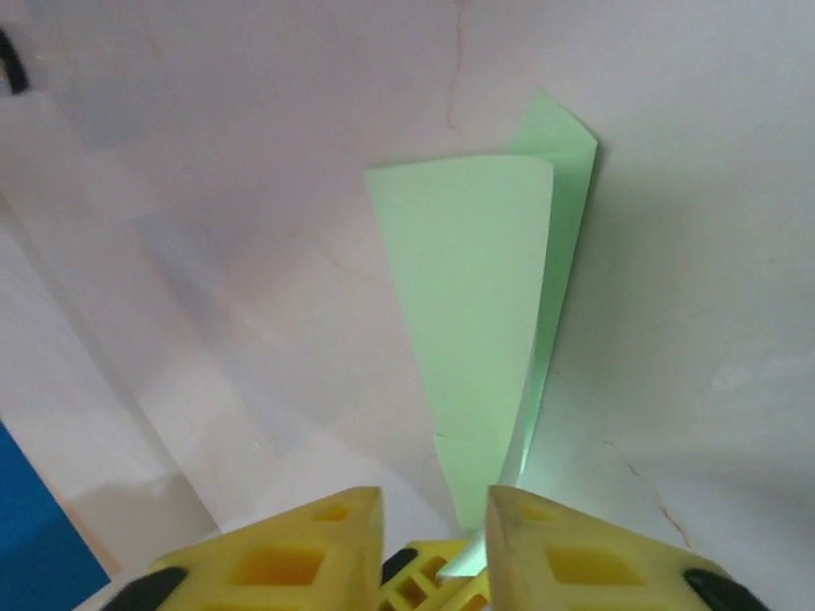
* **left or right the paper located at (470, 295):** right
